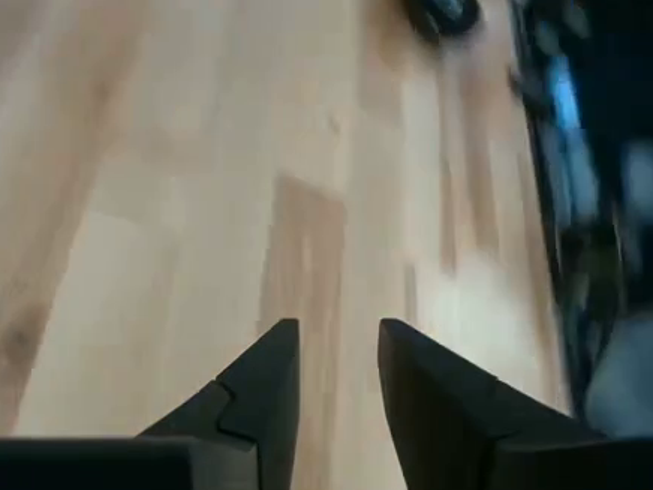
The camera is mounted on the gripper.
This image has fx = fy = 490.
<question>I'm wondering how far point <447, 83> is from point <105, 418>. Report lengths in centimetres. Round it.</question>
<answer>Just about 34 cm.</answer>
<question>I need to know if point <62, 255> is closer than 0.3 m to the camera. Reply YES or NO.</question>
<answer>YES.</answer>
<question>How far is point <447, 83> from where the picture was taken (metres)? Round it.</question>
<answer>The camera is 0.39 m from point <447, 83>.</answer>
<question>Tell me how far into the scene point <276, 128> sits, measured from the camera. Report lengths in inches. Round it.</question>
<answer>Somewhere near 11 in.</answer>
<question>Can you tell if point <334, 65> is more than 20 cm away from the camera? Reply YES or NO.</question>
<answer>YES.</answer>
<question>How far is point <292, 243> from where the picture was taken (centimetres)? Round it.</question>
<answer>Somewhere near 26 cm.</answer>
